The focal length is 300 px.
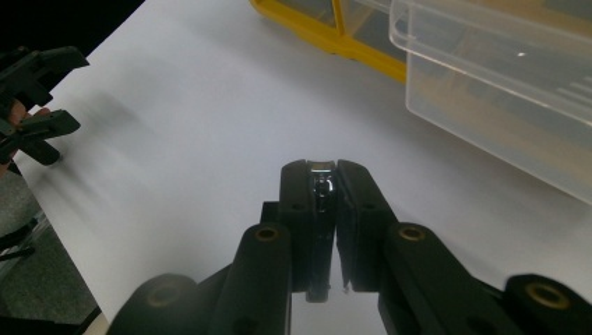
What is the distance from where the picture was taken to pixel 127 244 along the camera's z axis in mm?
320

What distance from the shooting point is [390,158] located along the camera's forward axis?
0.277m

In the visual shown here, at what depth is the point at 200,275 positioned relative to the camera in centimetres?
28.6

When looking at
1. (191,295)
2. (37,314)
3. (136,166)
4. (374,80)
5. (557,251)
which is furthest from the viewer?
(37,314)

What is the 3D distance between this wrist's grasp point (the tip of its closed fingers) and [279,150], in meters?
0.201

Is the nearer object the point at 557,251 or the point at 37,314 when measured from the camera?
the point at 557,251

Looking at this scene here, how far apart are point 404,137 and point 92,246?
34.6 centimetres

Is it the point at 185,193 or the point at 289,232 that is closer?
the point at 289,232

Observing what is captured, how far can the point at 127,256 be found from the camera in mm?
315

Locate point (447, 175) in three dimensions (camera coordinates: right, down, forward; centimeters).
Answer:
(13.0, 0.7, 25.9)

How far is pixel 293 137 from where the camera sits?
12.24 inches

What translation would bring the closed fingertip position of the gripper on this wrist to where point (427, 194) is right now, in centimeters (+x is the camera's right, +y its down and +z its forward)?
(10.4, 1.7, 14.5)

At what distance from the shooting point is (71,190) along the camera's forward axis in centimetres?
36.5

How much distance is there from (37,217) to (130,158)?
1.415m

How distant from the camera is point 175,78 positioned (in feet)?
1.266

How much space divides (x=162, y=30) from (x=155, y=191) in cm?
24.2

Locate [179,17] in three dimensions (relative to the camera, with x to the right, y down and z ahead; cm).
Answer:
(-16.4, -21.1, 42.6)

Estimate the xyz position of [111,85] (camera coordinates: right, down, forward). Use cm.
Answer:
(-25.3, -11.2, 41.4)

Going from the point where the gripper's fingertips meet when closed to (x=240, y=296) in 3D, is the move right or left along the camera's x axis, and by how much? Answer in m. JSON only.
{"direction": "left", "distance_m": 0.018}

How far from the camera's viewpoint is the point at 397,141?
0.281 meters

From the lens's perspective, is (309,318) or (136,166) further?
(136,166)

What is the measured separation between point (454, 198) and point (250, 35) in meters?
0.296

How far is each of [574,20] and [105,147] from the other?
0.438m

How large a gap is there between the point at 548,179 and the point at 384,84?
0.158 meters

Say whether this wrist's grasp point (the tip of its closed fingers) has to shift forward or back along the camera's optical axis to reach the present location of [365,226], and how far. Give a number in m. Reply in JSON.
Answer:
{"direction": "back", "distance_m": 0.038}

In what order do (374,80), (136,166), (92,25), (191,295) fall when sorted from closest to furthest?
(191,295)
(374,80)
(136,166)
(92,25)

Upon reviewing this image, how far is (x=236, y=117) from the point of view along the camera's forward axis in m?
0.339
